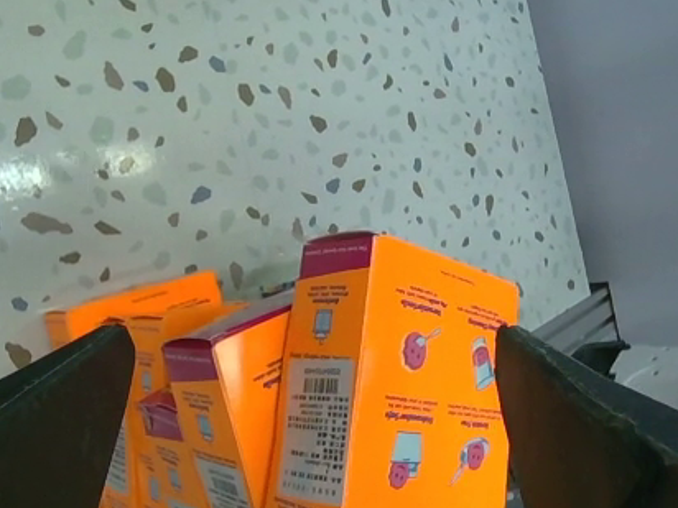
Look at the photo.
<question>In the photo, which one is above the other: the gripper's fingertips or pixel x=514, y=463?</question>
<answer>The gripper's fingertips.</answer>
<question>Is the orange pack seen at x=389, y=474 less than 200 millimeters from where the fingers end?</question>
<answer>Yes.</answer>
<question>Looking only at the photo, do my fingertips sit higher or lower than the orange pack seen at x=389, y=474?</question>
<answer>Higher.</answer>
